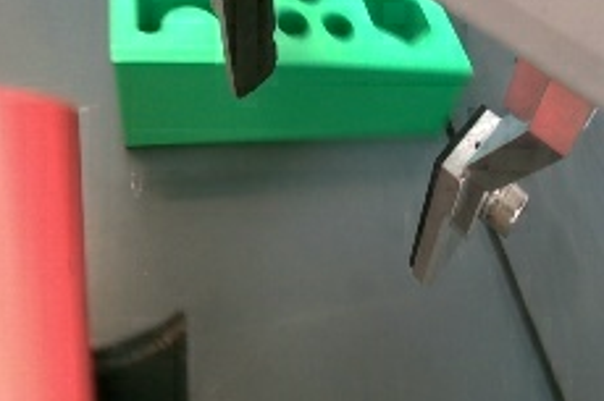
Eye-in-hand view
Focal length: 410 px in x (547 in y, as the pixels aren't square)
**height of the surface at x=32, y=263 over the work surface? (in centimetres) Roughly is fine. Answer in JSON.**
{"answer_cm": 10}

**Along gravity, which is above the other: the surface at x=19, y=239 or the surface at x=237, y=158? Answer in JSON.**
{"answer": "surface at x=19, y=239"}

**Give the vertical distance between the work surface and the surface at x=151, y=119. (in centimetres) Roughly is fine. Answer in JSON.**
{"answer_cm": 2}

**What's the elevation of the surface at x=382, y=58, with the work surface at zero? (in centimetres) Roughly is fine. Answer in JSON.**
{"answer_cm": 5}

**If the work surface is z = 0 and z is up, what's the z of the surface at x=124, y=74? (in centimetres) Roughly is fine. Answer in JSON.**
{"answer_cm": 4}

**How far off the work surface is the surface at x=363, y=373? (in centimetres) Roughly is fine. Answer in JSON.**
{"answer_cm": 0}

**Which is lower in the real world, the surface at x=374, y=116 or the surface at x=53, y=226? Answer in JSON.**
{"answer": "surface at x=374, y=116"}

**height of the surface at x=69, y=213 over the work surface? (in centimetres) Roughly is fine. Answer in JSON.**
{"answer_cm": 10}

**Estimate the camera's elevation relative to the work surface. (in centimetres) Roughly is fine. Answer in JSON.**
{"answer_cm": 20}

